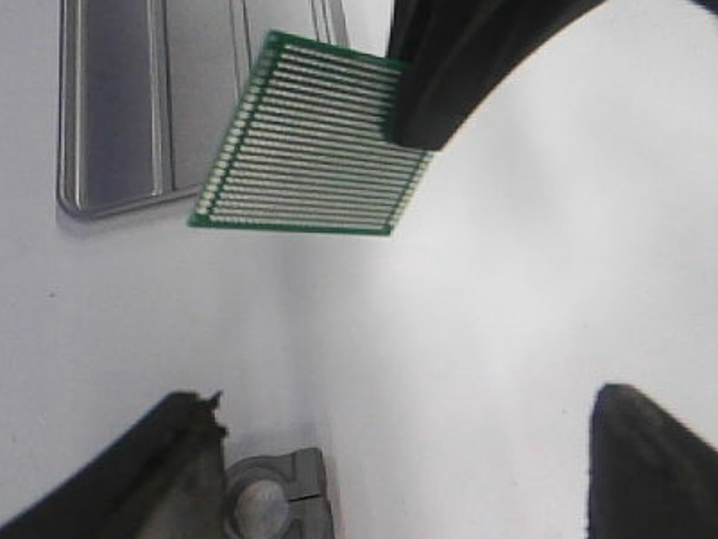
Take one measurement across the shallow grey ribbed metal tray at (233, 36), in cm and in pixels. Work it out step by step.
True size ~ 15.5 cm
Endpoints: (63, 36), (344, 36)
Apparent size = 344 - 63 = 281 px
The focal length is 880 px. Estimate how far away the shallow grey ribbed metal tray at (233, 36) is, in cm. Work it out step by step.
Distance = focal length * true size / apparent size = 880 * 15.5 / 281 = 48.5 cm
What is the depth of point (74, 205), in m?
0.43
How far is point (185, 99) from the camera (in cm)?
44.7
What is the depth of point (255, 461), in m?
0.35
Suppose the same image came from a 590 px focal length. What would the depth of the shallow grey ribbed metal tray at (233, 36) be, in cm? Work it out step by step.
Distance = focal length * true size / apparent size = 590 * 15.5 / 281 = 32.5 cm
